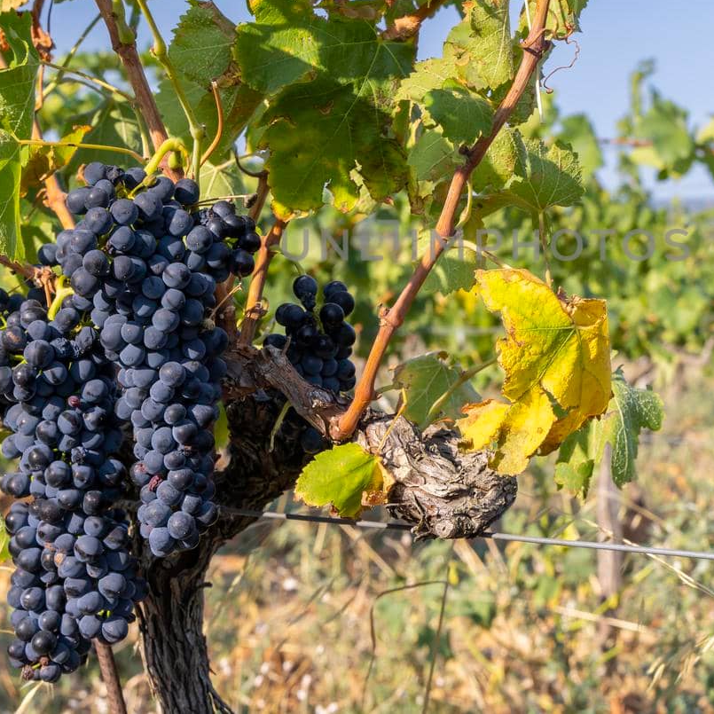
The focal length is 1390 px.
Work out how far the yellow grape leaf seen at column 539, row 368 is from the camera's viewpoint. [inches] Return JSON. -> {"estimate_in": 24}
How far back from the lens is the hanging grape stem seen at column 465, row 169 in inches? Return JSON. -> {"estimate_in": 26}
